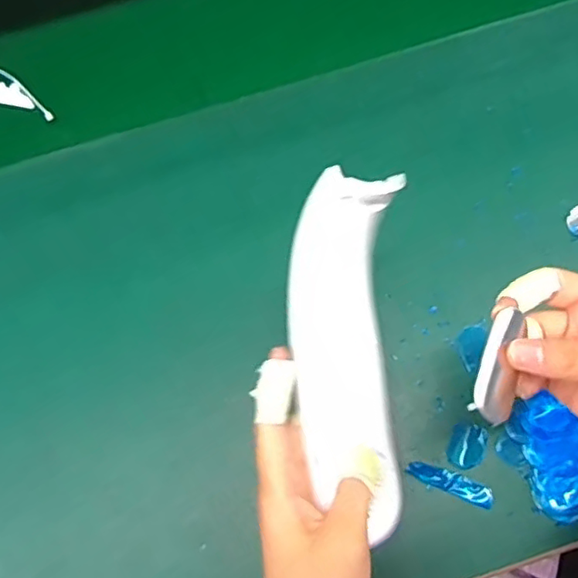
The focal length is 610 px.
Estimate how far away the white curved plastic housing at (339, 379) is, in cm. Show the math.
Endpoints: (375, 180), (370, 546)
Real span ≈ 20.2 cm
Span in pixels = √((375 - 370)² + (546 - 180)²) = 366 px
Distance = focal length × real span / span in pixels = 610 × 20.2 / 366 = 33.7 cm
